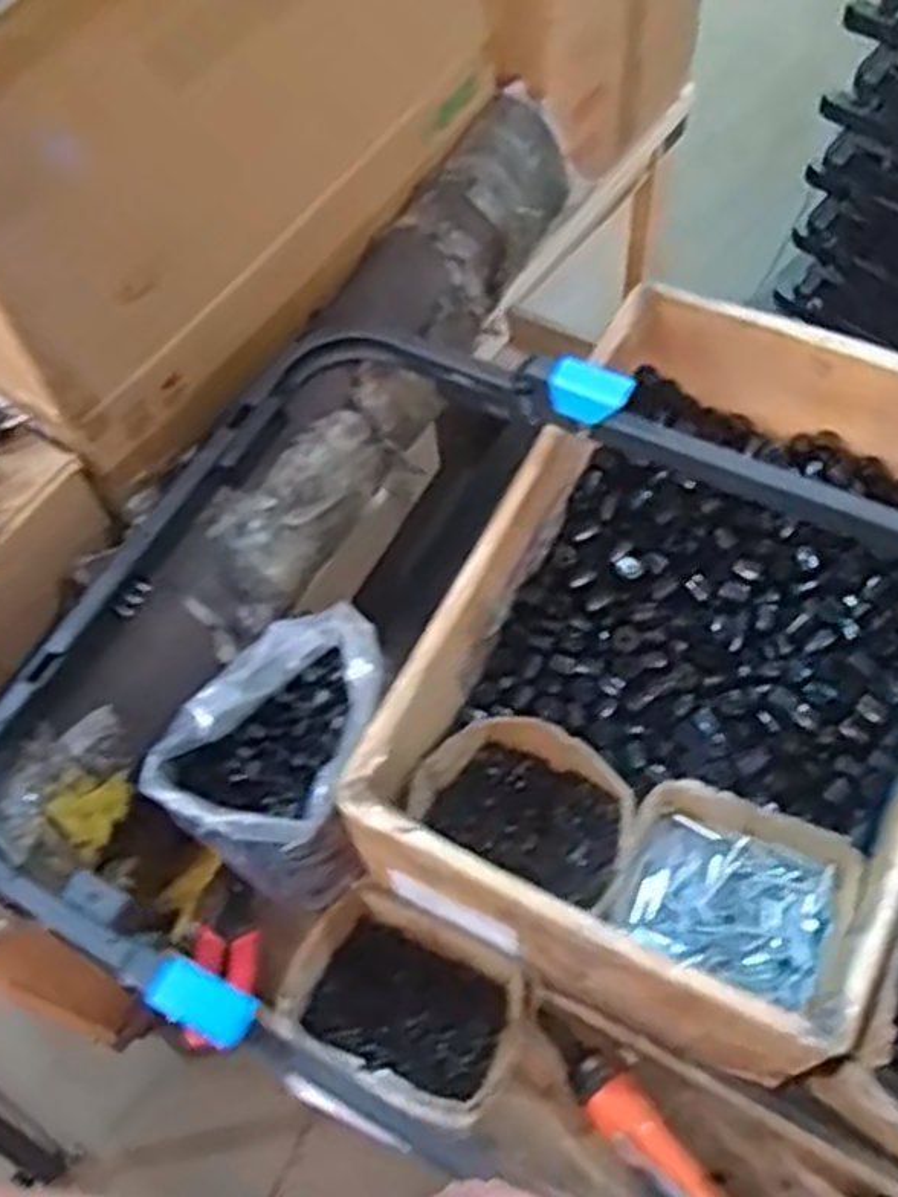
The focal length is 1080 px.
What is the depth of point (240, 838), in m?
0.76
